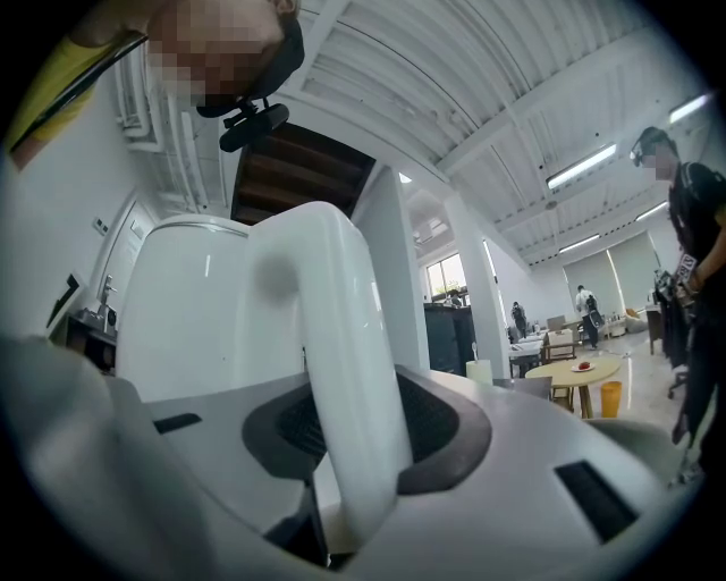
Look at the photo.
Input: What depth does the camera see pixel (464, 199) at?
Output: 1.92 metres
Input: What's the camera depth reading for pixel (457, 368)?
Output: 1.41 metres
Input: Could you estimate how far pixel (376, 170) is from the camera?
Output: 1.75 metres
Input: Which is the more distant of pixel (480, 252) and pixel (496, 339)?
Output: pixel (480, 252)
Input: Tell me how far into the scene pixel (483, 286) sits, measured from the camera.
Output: 1.49 metres
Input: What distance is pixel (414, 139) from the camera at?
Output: 1.47 metres
